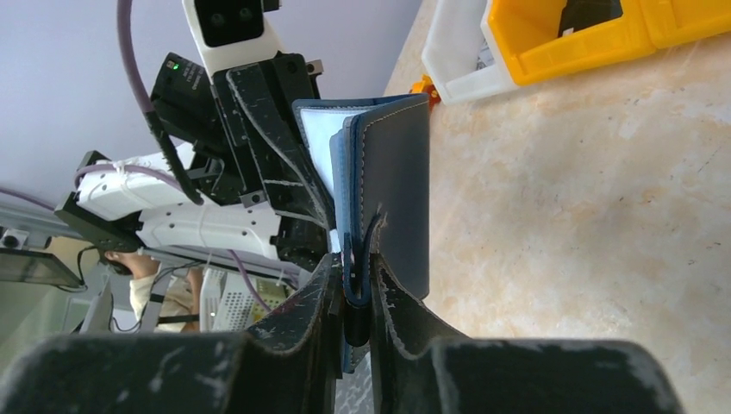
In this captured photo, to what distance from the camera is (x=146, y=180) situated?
41.5 centimetres

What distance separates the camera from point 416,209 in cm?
17.5

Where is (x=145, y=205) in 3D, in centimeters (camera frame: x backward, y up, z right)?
(-45.1, 0.5, -26.9)

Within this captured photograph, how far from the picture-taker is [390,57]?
783 millimetres

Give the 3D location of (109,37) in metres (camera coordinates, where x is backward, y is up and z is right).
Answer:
(-0.650, 0.304, -0.454)

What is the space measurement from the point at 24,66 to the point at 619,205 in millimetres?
892

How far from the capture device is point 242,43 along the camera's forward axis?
250mm

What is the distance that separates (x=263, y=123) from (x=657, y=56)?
27.9 cm

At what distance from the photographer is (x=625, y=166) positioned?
0.26m

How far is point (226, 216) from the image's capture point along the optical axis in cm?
52.3

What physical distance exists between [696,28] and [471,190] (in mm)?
231

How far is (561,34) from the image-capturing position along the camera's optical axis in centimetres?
34.0

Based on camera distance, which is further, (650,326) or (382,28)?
(382,28)

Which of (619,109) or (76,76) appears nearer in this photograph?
(619,109)

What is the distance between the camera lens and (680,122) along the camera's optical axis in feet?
0.78

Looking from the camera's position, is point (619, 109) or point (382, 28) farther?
point (382, 28)

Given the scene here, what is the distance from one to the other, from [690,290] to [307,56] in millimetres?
708

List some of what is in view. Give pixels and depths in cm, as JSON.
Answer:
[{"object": "holder", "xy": [398, 198], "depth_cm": 16.0}]
